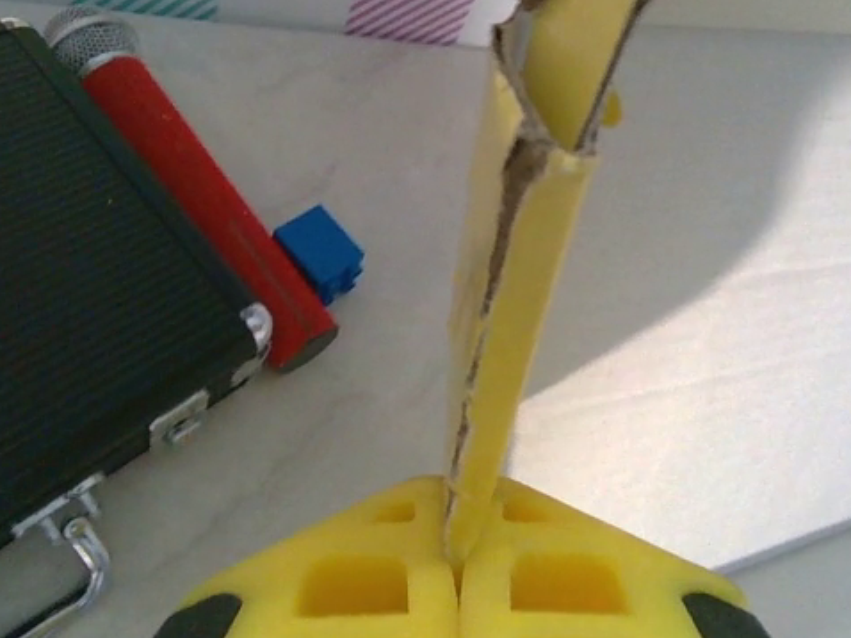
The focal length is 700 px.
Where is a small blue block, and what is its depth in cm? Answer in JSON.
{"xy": [323, 253], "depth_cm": 36.4}
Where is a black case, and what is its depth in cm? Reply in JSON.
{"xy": [22, 291], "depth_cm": 26.7}
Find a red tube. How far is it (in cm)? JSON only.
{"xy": [198, 207], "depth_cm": 34.3}
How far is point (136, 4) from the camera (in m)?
0.445
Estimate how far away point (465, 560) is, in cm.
6.9
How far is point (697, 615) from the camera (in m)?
0.060
